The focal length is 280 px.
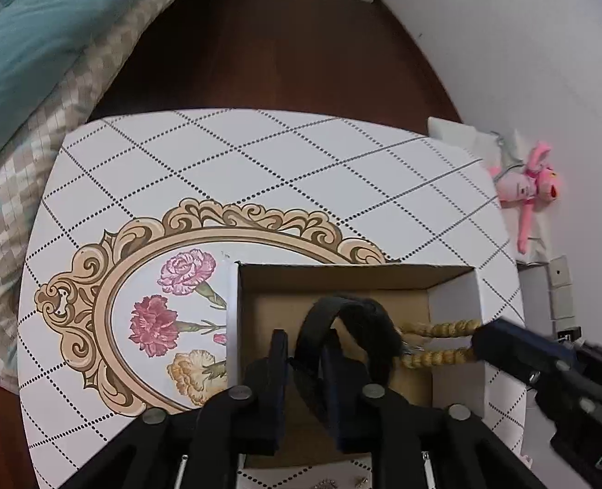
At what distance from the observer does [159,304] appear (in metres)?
0.202

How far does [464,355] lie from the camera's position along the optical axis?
12.5 cm

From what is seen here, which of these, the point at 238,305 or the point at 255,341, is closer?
the point at 238,305

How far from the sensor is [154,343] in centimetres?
19.1

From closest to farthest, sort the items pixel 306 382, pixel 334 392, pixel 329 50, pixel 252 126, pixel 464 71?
pixel 334 392 → pixel 306 382 → pixel 252 126 → pixel 464 71 → pixel 329 50

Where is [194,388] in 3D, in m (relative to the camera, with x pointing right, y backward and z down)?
(-0.082, -0.185, 0.110)

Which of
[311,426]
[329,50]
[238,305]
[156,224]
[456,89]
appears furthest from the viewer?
[329,50]

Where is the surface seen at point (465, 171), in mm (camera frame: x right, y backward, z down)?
(217, -320, -99)

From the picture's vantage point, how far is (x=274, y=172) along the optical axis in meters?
0.262

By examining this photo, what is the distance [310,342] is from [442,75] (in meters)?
1.379

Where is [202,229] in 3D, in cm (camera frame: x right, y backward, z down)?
(-8.3, -23.0, -1.4)

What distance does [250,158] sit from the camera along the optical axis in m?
0.262

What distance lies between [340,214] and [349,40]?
4.463ft

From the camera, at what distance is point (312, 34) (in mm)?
1108

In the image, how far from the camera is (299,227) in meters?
0.247

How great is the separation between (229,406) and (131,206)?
0.222m

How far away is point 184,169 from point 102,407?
0.747 ft

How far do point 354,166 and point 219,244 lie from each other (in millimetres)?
156

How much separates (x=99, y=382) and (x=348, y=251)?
247 mm

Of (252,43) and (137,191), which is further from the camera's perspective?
(252,43)

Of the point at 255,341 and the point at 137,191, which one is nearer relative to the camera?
the point at 255,341

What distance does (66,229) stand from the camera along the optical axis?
203 mm

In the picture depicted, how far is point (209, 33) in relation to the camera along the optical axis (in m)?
0.994
